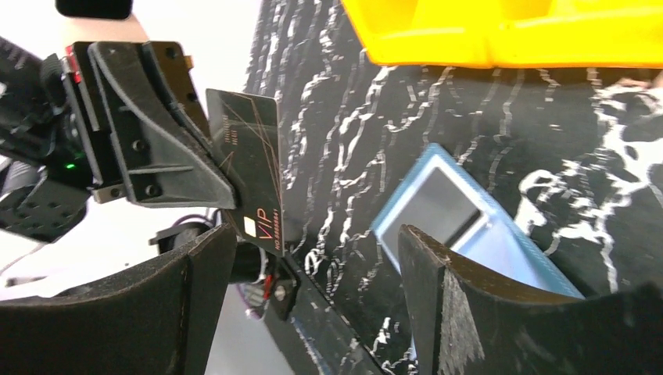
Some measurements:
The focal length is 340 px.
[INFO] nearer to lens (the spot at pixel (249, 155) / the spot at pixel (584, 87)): the spot at pixel (249, 155)
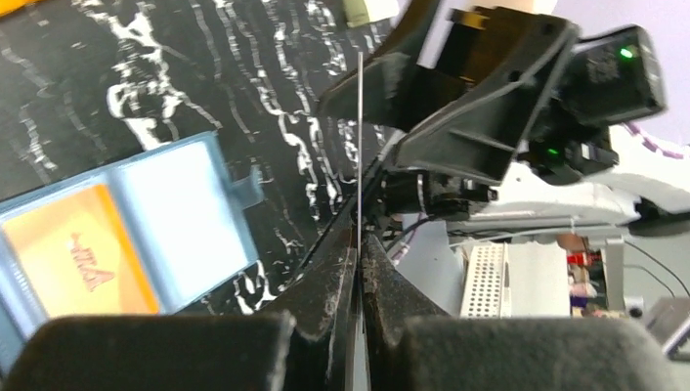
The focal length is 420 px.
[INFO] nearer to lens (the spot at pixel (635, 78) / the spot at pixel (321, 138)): the spot at pixel (635, 78)
